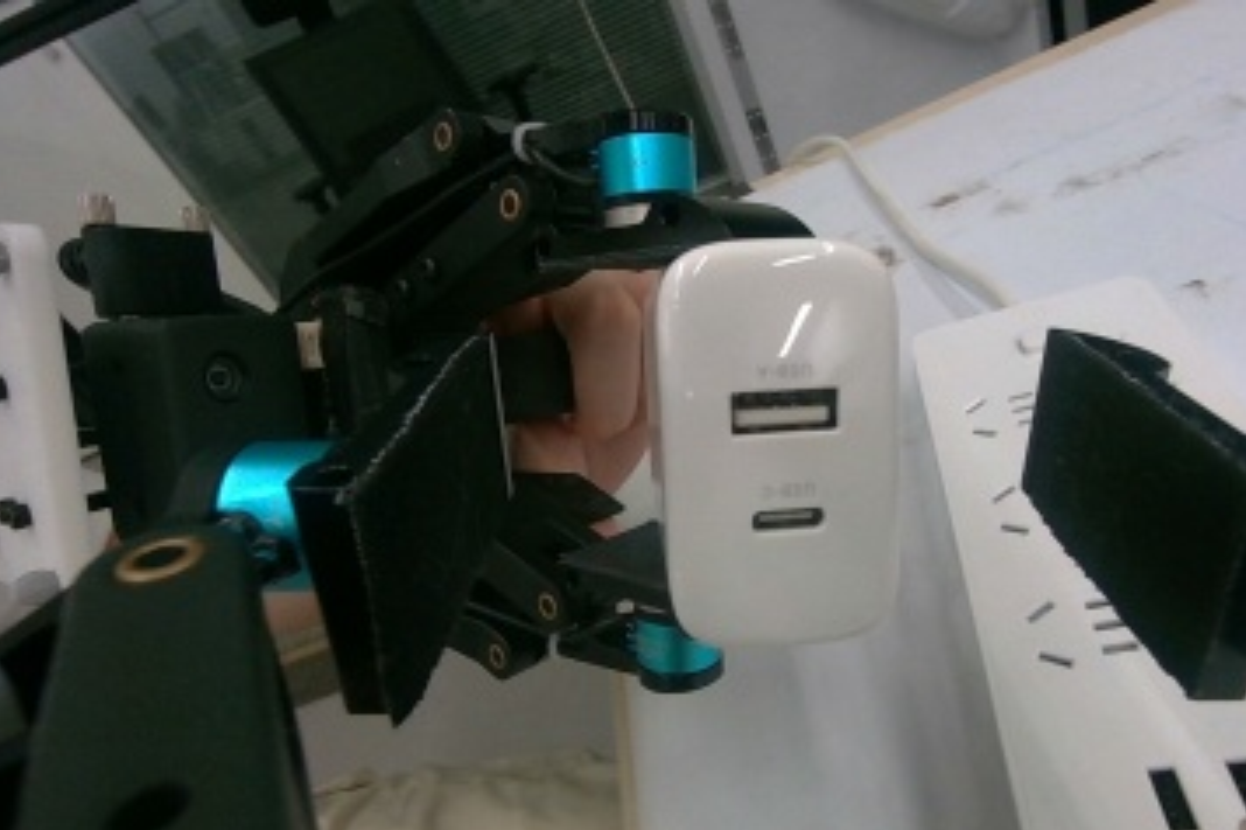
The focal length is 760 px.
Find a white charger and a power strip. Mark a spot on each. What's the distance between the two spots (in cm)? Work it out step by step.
White charger: pixel (771, 334), depth ≈ 9.0 cm
Power strip: pixel (1135, 761), depth ≈ 15.4 cm
Difference in the image plane ≈ 11.3 cm
Depth difference = 15.4 − 9.0 = 6.4 cm
Straight-line distance = √(difference in the image plane² + depth difference²) = √(11.3² + 6.4²) = 13.0 cm
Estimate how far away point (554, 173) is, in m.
0.130
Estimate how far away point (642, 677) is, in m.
0.148
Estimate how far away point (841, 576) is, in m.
0.094
